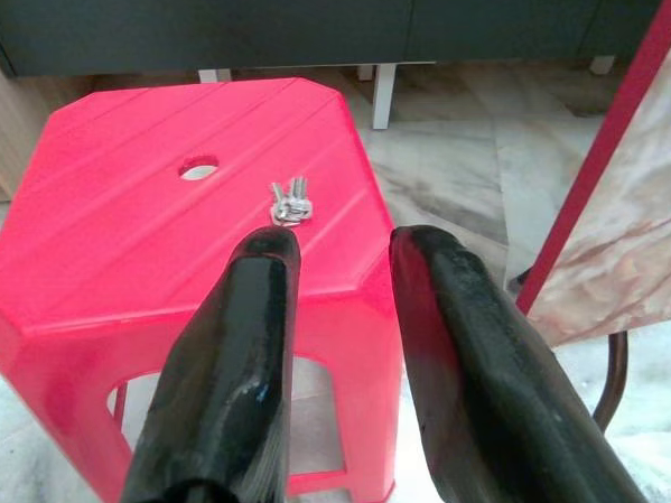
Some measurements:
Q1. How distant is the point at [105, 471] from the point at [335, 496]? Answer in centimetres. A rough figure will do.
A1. 31 centimetres

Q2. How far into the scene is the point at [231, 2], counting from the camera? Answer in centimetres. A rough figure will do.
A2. 81 centimetres

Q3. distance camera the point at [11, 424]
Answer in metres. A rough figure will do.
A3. 0.64 metres

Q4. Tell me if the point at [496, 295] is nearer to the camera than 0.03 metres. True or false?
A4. false

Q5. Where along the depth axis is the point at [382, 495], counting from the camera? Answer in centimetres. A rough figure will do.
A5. 55 centimetres

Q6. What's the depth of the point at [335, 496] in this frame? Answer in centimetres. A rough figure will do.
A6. 58 centimetres

